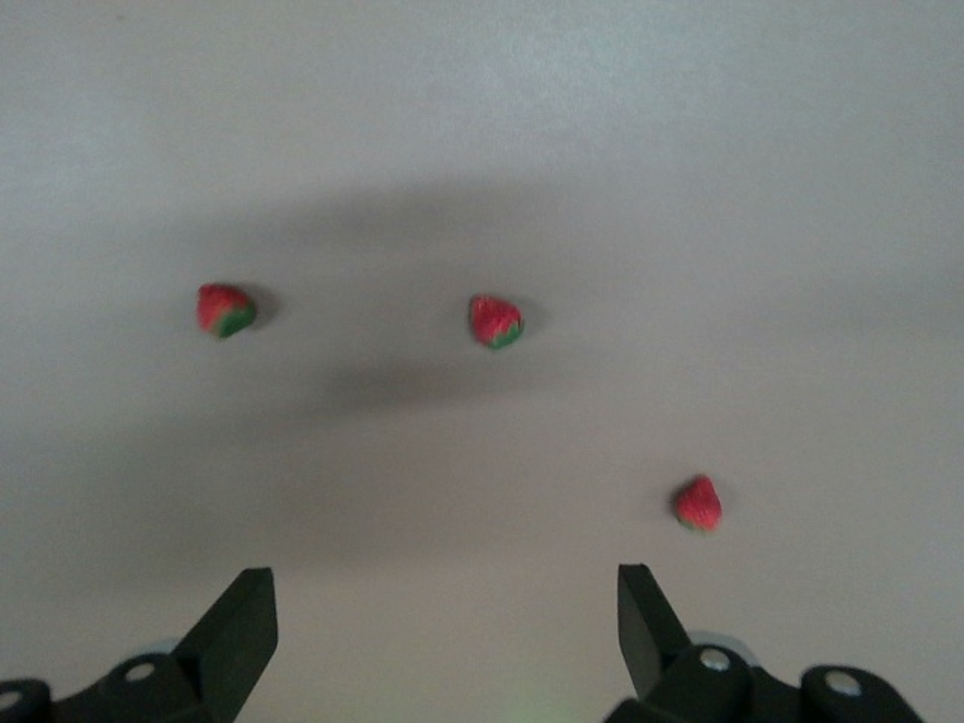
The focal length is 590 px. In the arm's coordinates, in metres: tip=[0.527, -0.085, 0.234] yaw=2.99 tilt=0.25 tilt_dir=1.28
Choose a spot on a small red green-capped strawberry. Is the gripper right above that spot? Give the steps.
Small red green-capped strawberry: pixel (226, 309)
Going straight down, the gripper lands at: (476, 333)
Gap right in the picture ~ -0.156 m
Gap up in the picture ~ 0.020 m
Picture right, in the arm's axes = (cos(yaw), sin(yaw)) = (cos(2.99), sin(2.99)) = (-0.989, 0.151)
Picture up, in the arm's axes = (-sin(yaw), cos(yaw)) = (-0.151, -0.989)
Move = gap right * picture right + gap up * picture up = -0.156 * (-0.989, 0.151) + 0.020 * (-0.151, -0.989) = (0.151, -0.043) m
Goal = tip + move = (0.527, -0.085) + (0.151, -0.043) = (0.678, -0.128) m
Length of the move = sqrt(0.151**2 + (-0.043)**2) = 0.157 m
Lined up (within 0.02 m)? 0.157 >= 0.02, so no
